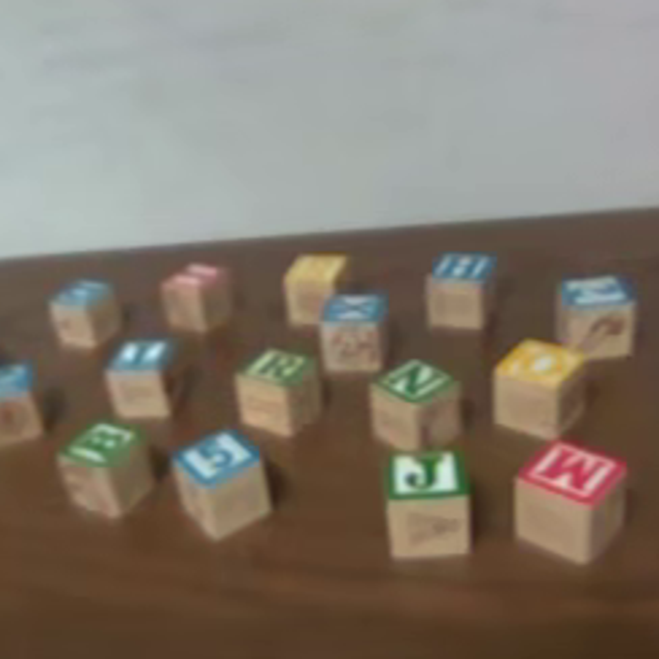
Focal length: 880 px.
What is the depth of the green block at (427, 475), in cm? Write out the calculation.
Real span ~ 2.9 cm
Opposite edges: (387, 475), (465, 475)
Apparent span = 465 - 387 = 78 px
Distance from the camera = focal length * real span / apparent span = 880 * 2.9 / 78 = 32.7 cm
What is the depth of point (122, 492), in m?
0.395
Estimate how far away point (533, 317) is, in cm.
47.4
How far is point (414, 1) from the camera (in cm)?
52.0
